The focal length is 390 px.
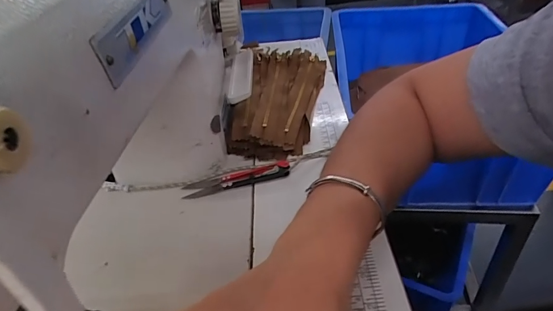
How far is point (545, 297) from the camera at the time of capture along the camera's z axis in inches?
39.76

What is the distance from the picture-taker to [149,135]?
1.170 feet

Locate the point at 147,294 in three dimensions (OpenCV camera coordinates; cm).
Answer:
(-9.8, 10.5, 29.2)

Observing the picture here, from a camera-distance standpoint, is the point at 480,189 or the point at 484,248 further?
the point at 484,248

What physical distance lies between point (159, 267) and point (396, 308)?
0.607 feet

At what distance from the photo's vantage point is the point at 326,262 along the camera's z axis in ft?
0.772

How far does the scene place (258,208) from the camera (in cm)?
35.6

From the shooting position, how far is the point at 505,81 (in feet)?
0.921

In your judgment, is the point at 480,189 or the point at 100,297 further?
the point at 480,189

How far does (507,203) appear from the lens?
0.666m

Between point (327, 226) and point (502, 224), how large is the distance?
593 millimetres

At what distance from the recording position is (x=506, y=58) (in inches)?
11.20

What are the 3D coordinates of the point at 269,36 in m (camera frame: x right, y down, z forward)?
(-0.020, -0.339, 1.095)

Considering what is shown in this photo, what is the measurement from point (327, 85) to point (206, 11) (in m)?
0.207

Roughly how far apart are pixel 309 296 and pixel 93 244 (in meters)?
0.203

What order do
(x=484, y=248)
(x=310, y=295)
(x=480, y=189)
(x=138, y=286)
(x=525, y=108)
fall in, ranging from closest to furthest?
(x=310, y=295) < (x=525, y=108) < (x=138, y=286) < (x=480, y=189) < (x=484, y=248)

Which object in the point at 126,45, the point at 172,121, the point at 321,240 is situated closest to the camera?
the point at 126,45

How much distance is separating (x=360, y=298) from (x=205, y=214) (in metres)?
0.156

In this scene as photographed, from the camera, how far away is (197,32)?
0.329 m

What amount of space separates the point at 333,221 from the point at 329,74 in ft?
1.072

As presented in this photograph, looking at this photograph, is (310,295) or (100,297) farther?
(100,297)

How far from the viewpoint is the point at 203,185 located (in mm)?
383

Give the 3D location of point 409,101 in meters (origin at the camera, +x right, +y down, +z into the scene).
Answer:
(0.118, -0.048, 0.343)
